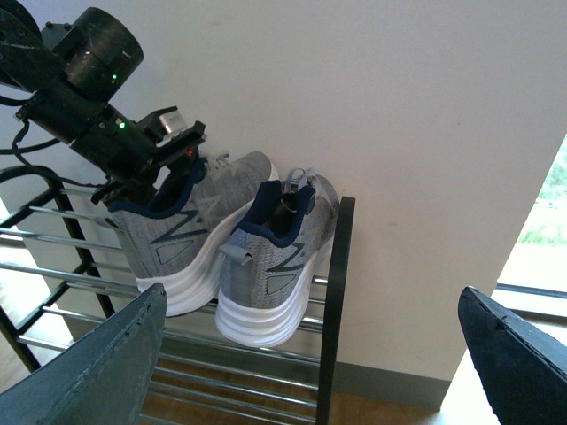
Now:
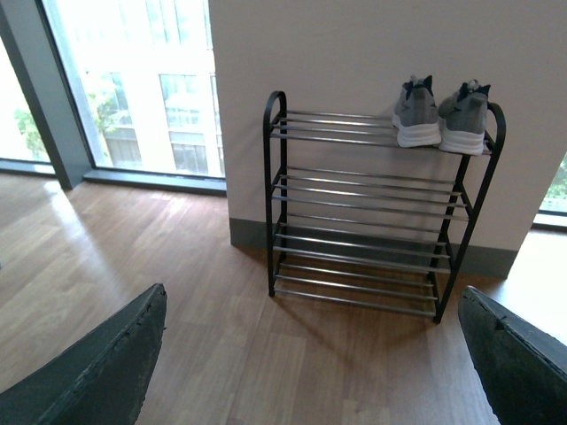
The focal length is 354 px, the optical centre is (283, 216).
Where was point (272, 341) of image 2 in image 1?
hidden
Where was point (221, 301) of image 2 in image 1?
hidden
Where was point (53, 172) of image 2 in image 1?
hidden
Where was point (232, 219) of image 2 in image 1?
hidden
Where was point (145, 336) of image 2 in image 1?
on the gripper
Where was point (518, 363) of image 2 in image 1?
on the gripper
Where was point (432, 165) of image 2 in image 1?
hidden
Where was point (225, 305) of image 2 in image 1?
hidden
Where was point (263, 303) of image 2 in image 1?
hidden
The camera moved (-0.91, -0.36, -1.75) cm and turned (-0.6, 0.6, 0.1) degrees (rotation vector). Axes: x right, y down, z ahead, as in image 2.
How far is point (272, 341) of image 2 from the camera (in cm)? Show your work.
Same point in image 1: hidden, so can't triangulate
Estimated depth ≈ 87.2 cm
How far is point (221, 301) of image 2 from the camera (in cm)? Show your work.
Same point in image 1: hidden, so can't triangulate
Estimated depth ≈ 98.2 cm
